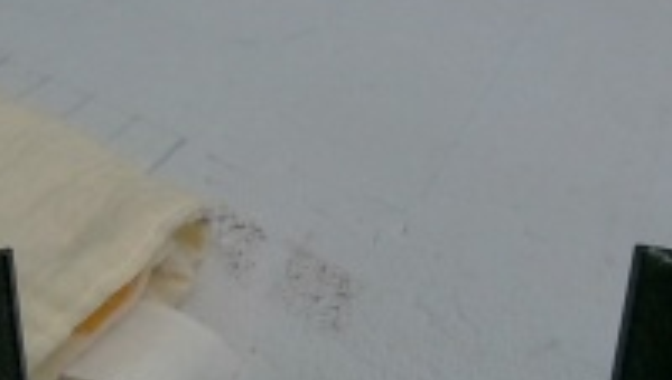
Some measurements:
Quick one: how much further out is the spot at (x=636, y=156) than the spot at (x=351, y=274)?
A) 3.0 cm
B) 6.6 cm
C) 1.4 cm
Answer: B) 6.6 cm
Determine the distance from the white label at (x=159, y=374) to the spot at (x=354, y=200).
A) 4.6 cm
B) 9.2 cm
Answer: B) 9.2 cm
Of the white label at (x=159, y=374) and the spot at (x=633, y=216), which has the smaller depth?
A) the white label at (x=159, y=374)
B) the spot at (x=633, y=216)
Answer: A) the white label at (x=159, y=374)
